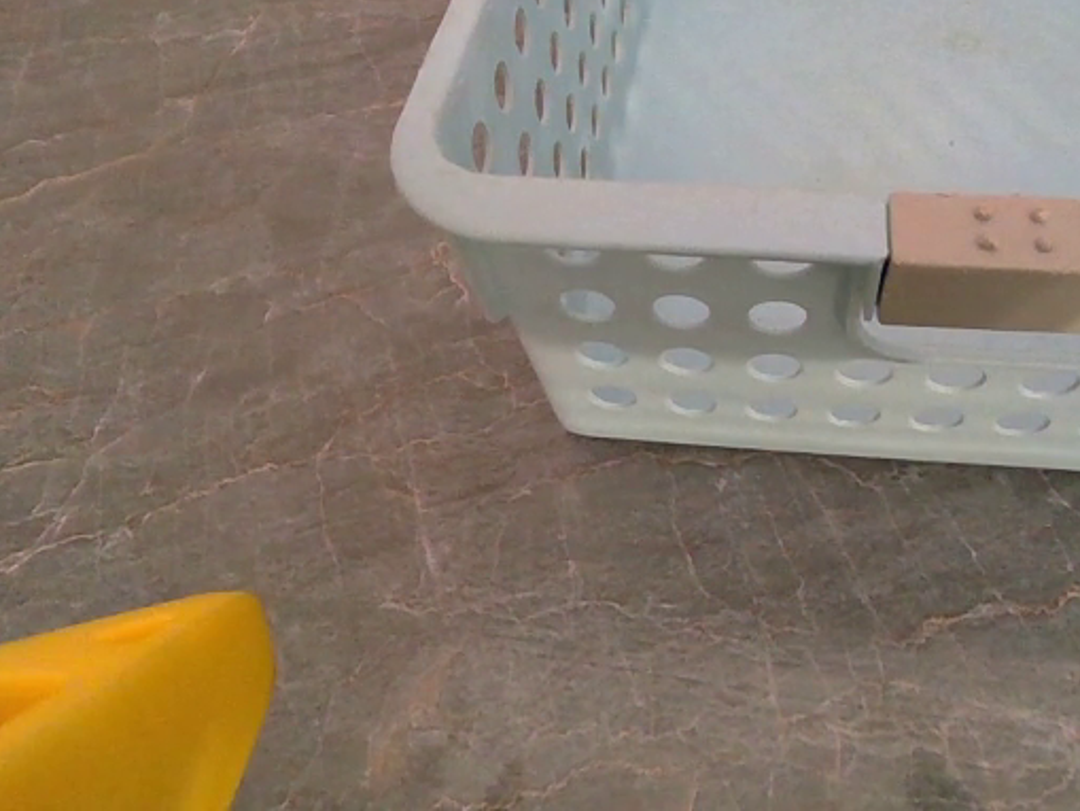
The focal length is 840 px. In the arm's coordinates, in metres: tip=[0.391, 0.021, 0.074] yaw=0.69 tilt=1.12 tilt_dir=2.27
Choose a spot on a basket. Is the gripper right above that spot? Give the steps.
Basket: at (911, 126)
Going straight down, the gripper lands at: (692, 730)
Offset right in the image ≈ 0.061 m
Offset up in the image ≈ 0.145 m
Image right, in the arm's axes = (cos(yaw), sin(yaw)) = (cos(0.69), sin(0.69)) = (0.771, 0.637)
Image up, in the arm's axes = (-sin(yaw), cos(yaw)) = (-0.637, 0.771)
Move = offset right × image right + offset up × image up = 0.061 × (0.771, 0.637) + 0.145 × (-0.637, 0.771) = (-0.045, 0.151) m
Goal = tip + move = (0.391, 0.021) + (-0.045, 0.151) = (0.346, 0.172) m
Length of the move = √((-0.045)² + 0.151²) = 0.158 m
Lined up (within 0.02 m)? 0.158 ≥ 0.02, so no
